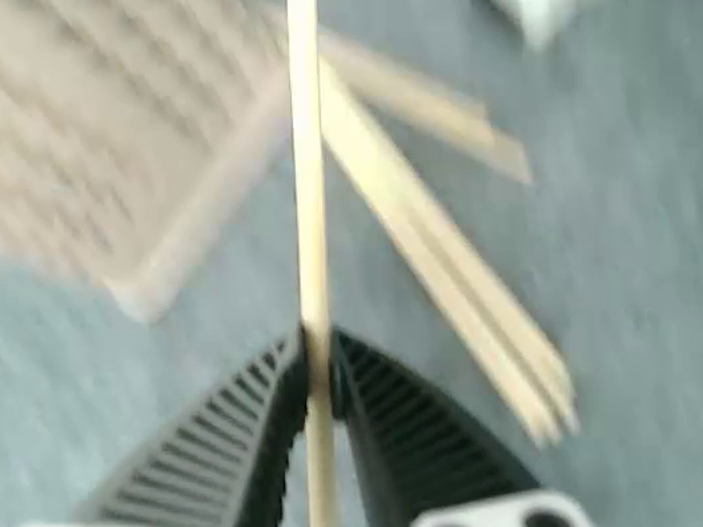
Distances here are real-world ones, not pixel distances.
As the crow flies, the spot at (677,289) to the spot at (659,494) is 7.3 cm.
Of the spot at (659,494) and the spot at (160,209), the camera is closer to the spot at (659,494).
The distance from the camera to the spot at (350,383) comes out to 11.4 cm.
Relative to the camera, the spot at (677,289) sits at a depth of 22.3 cm.
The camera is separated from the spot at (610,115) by 24.4 cm.
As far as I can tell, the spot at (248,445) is 9.3 cm from the camera.
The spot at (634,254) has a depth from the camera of 22.9 cm.
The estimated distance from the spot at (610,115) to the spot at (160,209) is 20.1 cm.
